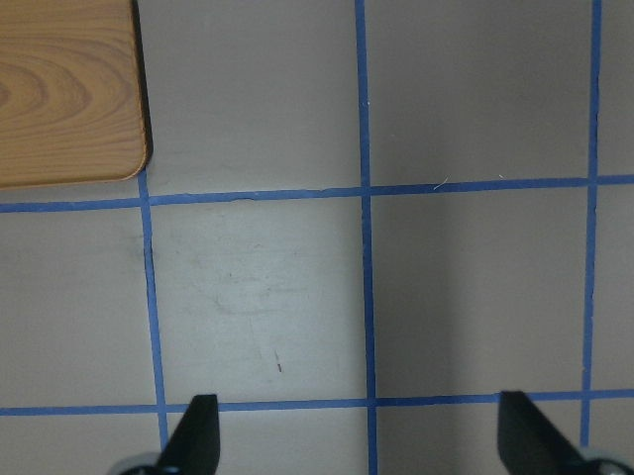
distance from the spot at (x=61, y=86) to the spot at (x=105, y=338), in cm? 28.0cm
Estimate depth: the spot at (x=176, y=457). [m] 0.111m
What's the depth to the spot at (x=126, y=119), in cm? 48.8cm
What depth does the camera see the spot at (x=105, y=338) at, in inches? 20.5in
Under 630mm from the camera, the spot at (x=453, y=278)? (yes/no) yes
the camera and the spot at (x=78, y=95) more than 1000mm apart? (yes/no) no
